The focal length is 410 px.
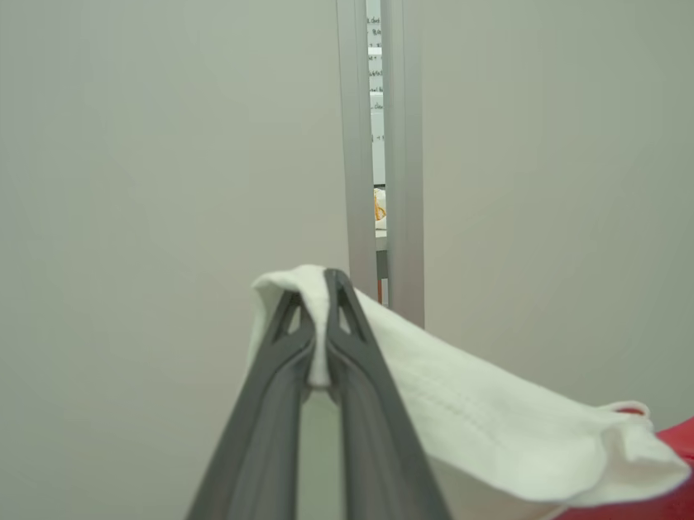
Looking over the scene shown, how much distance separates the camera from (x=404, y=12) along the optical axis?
1.374ft

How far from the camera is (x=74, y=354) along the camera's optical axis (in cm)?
35.1

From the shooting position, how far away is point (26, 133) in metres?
0.327

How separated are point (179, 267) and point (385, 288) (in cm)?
21.2

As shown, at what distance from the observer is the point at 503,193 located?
1.526ft

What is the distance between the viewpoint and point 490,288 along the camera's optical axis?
1.540 ft

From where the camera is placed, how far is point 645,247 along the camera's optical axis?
1.735 feet

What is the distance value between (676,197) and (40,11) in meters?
0.732

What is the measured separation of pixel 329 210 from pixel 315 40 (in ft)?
0.555

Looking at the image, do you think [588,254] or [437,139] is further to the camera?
[588,254]

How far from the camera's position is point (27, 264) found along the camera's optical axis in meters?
0.334

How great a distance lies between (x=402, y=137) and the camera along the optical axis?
43.7cm

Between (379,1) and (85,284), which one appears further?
(379,1)

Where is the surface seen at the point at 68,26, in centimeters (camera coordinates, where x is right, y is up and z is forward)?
(-25.1, 21.2, 33.3)

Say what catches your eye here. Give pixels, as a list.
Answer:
- garment (517, 447)

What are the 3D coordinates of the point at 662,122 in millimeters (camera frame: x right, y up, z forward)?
(383, 167, 520)

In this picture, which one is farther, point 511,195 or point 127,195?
point 511,195
